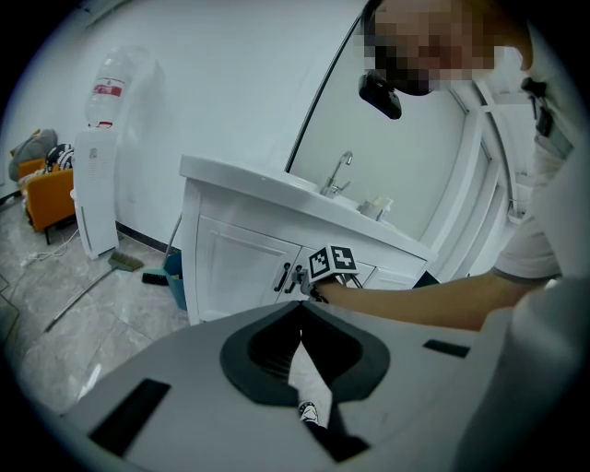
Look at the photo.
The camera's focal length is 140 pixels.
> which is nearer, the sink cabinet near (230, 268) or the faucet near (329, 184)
the sink cabinet
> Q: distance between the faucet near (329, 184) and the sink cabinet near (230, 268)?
63.0cm
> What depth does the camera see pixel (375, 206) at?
77.7cm
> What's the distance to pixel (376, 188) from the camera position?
95.8cm
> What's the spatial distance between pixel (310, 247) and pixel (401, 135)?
118.3cm
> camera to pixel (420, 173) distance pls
92.8cm
